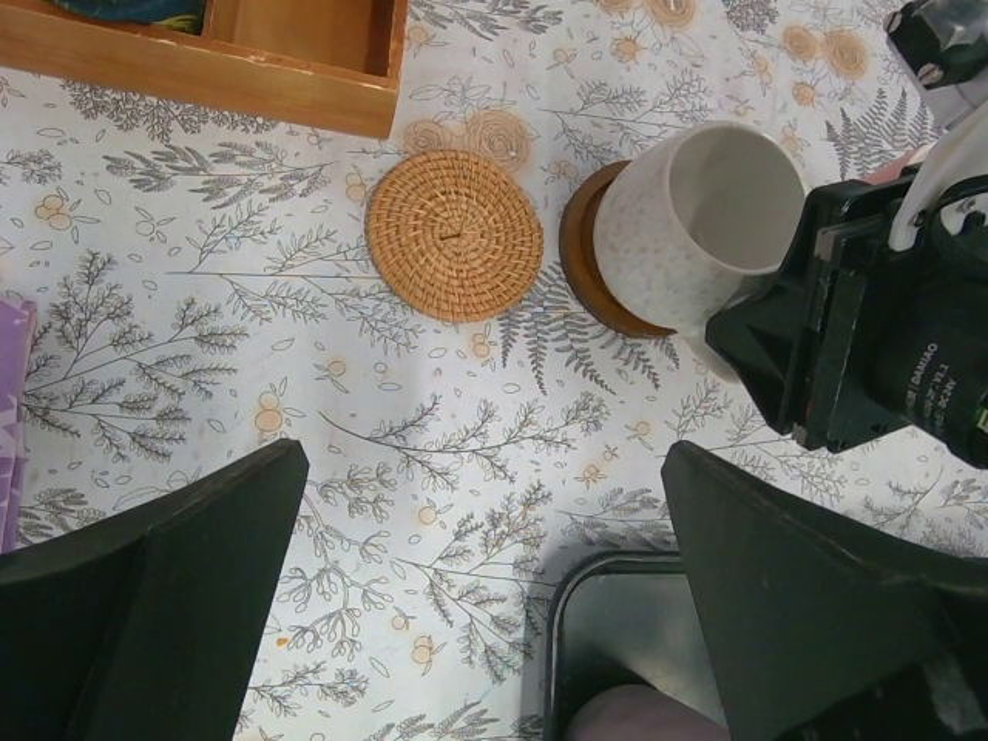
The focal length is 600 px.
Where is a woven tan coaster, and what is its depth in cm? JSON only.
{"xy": [454, 232], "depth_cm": 33.2}
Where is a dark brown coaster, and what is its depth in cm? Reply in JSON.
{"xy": [578, 255], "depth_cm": 34.6}
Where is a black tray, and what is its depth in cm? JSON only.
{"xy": [622, 618], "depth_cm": 33.2}
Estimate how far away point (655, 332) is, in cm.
35.2
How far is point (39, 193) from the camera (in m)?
0.284
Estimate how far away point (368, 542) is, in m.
0.303
